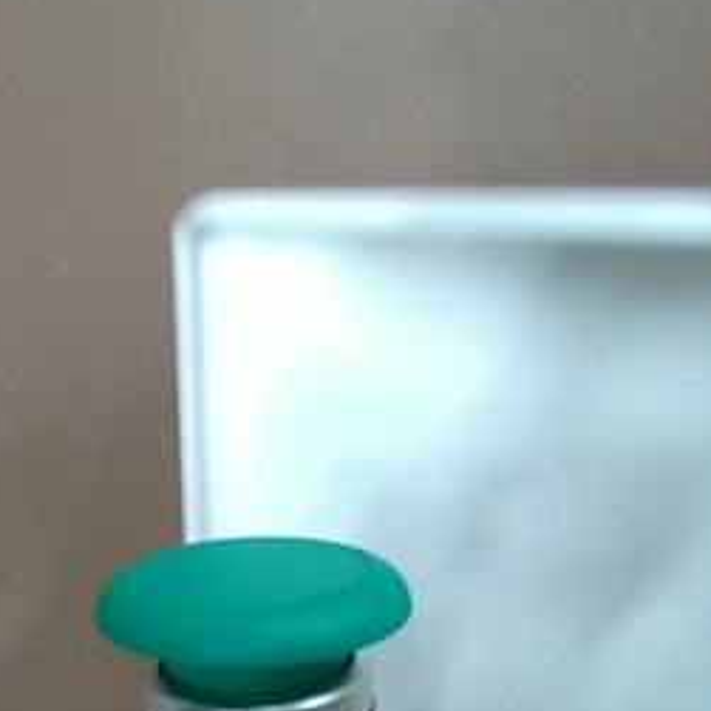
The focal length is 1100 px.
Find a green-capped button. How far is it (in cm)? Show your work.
Location: (247, 618)
Edges: (97, 621), (403, 621)
Apparent span = 403 − 97 = 306 px
Actual span ≈ 3.6 cm
Distance from the camera = focal length × actual span ÷ apparent span = 1100 × 3.6 ÷ 306 = 12.9 cm
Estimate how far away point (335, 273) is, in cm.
22.5
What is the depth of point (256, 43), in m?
0.268
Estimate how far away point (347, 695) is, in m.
0.127
